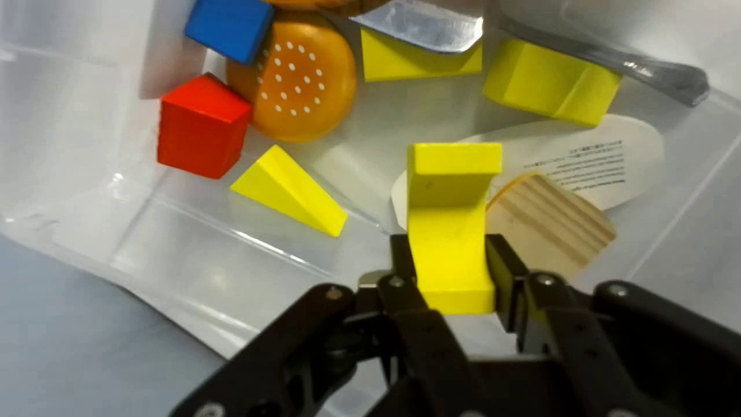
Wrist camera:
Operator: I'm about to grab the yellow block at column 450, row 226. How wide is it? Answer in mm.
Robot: It measures about 31mm.
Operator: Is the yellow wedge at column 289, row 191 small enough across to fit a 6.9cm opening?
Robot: Yes
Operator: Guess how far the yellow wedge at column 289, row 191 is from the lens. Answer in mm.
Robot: 236mm, roughly.
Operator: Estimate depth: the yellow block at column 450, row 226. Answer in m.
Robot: The yellow block at column 450, row 226 sits about 0.169m away.
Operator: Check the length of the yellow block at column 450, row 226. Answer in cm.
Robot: Best guess, 6.3cm.
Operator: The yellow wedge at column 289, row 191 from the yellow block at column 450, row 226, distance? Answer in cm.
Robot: Around 10.4cm, point to point.
